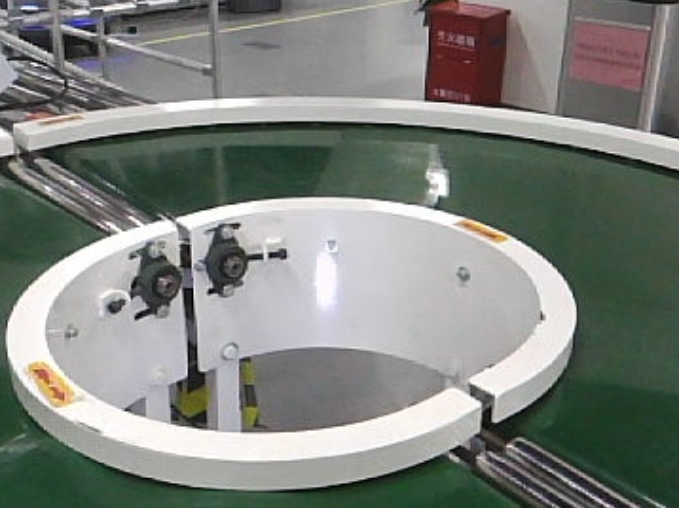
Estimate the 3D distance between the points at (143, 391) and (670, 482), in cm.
71.2
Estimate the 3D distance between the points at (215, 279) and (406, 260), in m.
0.269
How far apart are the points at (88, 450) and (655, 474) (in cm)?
51.4
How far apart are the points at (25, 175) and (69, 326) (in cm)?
62.4
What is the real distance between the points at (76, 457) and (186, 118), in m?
1.034
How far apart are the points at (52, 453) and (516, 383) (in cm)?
44.2
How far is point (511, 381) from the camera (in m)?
0.901
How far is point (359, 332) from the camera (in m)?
1.392
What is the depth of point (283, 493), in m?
0.802
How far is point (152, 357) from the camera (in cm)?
127.6
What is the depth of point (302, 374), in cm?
240.6
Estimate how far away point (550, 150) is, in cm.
168.0
